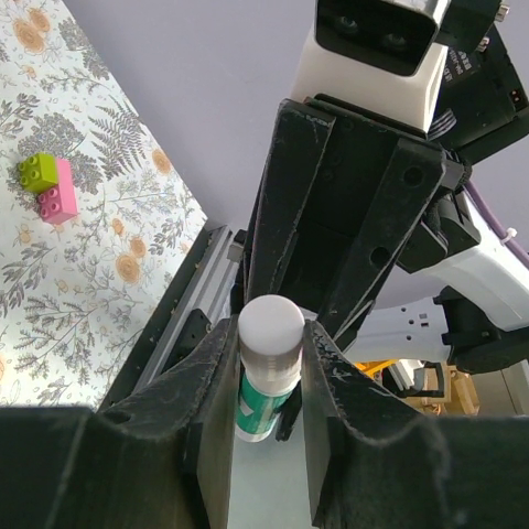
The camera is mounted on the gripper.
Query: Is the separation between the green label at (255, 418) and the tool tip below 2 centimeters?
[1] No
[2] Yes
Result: 1
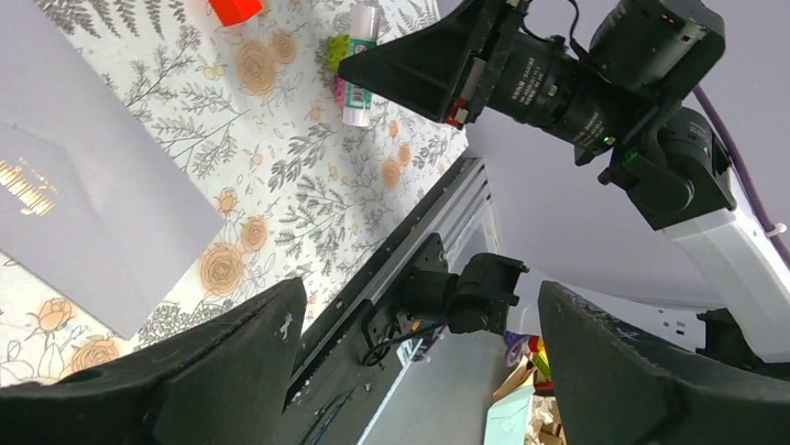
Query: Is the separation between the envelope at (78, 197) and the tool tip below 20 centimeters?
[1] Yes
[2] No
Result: 2
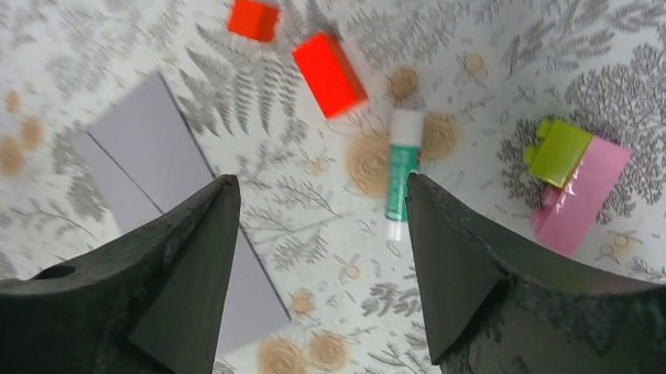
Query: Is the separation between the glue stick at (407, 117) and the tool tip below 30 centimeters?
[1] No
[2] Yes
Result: 2
